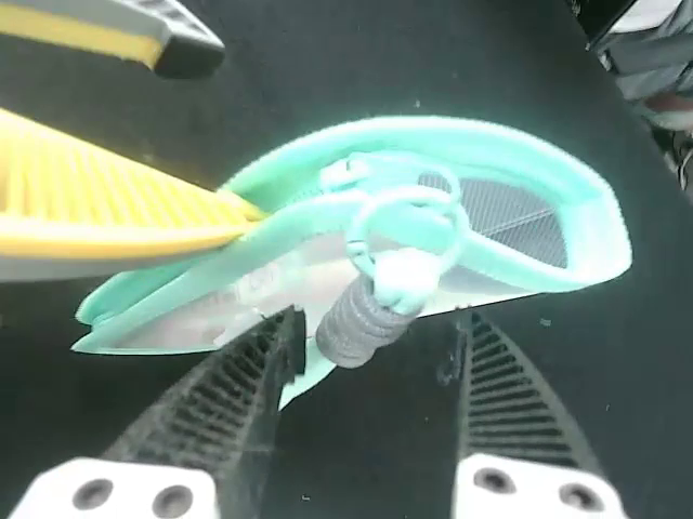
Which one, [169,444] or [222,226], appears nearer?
[169,444]

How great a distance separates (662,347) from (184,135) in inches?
15.61

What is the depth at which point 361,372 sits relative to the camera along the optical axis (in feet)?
1.06

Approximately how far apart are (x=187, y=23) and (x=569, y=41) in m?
0.42

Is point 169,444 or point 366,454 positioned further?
point 366,454

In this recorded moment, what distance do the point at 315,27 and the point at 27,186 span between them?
0.34 meters

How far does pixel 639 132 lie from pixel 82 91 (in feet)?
1.47

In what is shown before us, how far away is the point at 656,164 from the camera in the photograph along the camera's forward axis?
43.6 cm

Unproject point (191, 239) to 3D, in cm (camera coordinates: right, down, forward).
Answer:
(-3.0, -0.3, 10.0)

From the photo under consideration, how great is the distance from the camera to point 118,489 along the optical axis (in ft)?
0.23

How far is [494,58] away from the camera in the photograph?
413mm

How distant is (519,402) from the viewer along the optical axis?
0.304 ft

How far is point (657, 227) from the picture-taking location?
42.0 centimetres

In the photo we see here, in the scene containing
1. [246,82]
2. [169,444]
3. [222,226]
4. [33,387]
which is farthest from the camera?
[246,82]

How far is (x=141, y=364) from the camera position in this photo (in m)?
0.29

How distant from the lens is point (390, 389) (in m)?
0.33

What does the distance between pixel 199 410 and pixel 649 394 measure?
39.9 cm

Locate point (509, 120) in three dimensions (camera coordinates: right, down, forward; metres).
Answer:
(0.138, -0.108, 0.403)

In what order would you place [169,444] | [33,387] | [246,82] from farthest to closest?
[246,82]
[33,387]
[169,444]

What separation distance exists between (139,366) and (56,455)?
0.200 feet

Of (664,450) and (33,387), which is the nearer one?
(33,387)

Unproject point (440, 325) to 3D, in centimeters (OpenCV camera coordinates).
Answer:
(7.0, 5.1, 34.4)

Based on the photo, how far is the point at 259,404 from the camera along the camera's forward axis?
9.6cm
